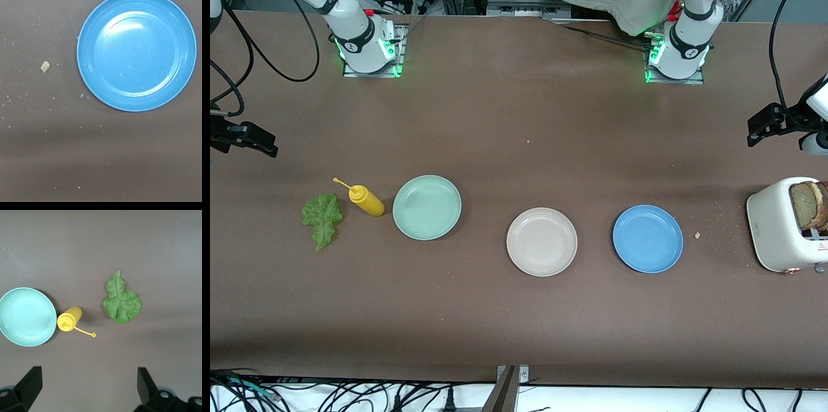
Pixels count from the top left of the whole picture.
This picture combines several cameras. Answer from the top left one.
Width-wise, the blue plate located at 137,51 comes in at 20.0 centimeters.
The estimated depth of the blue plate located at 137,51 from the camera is 57.7 centimeters.
